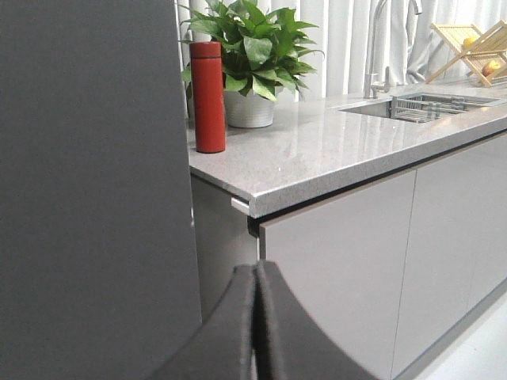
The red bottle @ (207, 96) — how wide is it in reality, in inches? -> roughly 2.5 in
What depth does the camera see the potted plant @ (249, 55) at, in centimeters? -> Around 93.6 cm.
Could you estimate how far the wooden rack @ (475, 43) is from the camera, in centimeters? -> It's about 171.5 cm away.
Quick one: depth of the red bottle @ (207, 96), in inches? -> About 32.4 in.
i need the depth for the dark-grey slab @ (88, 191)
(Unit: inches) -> About 14.5 in from the camera.
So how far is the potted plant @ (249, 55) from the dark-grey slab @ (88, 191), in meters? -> Close to 0.662 m.
